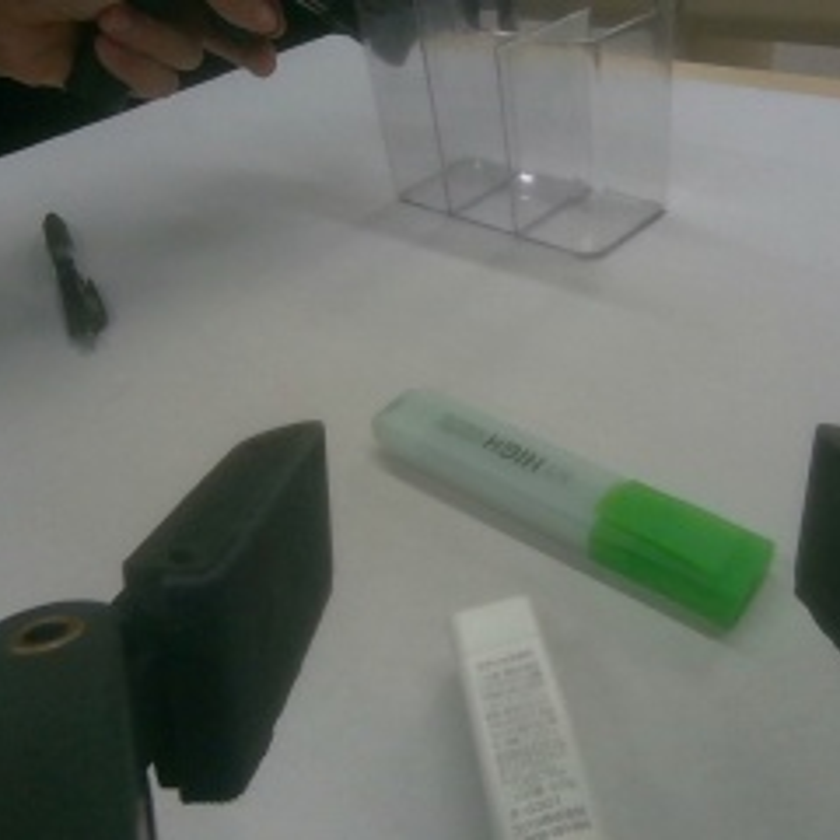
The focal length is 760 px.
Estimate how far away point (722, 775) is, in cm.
15.5
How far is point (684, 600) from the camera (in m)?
0.181
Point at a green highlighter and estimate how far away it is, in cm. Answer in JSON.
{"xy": [568, 509], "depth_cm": 19.7}
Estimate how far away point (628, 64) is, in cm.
27.7
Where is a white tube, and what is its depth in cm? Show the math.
Pixel: (519, 719)
Edges: (474, 738), (569, 714)
Size in the image = √((569 − 474)² + (738 − 714)²) = 98 px
True size ≈ 1.9 cm
Depth = focal length × true size / size in the image = 760 × 1.9 / 98 = 14.7 cm
